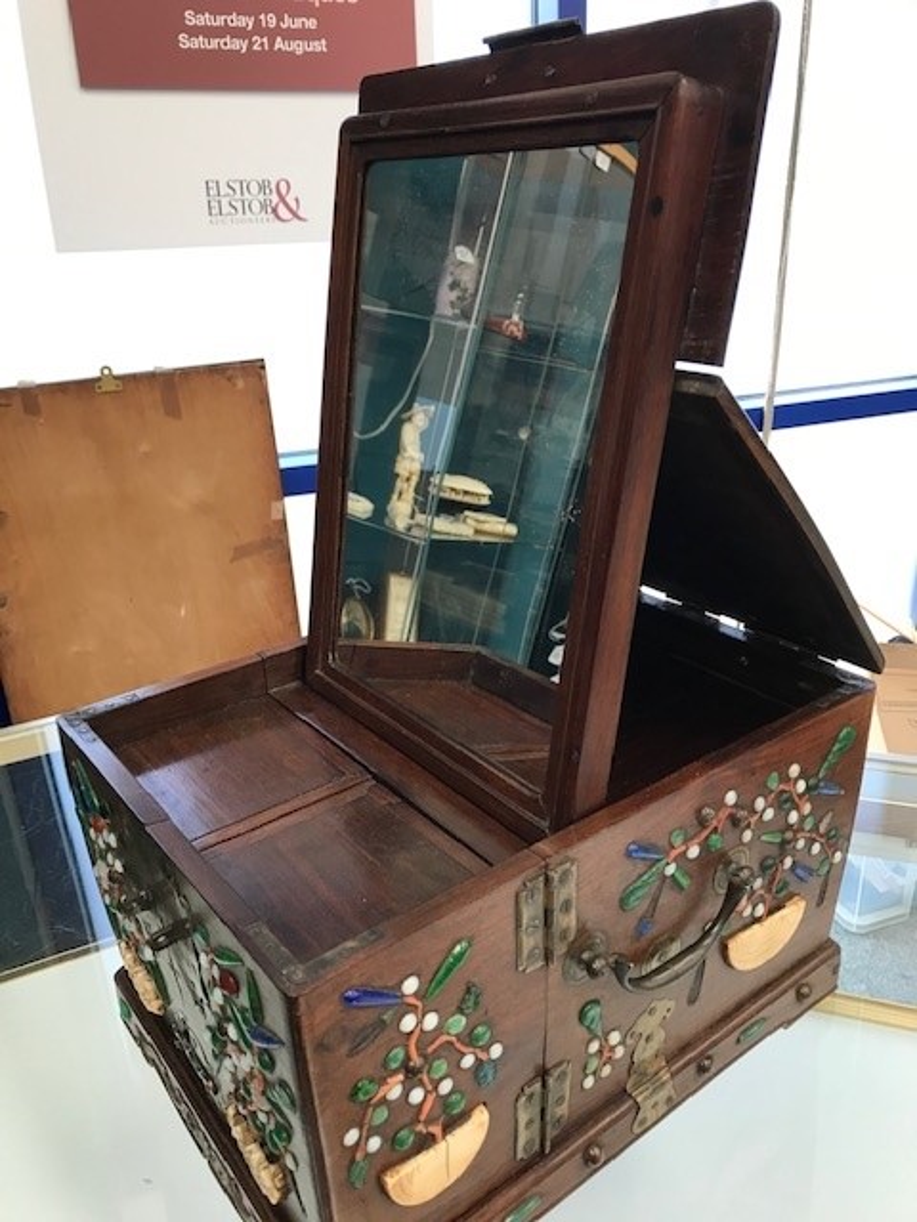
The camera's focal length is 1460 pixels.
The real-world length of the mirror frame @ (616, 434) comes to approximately 30 centimetres.
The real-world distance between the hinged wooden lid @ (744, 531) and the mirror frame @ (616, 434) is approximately 14 centimetres.
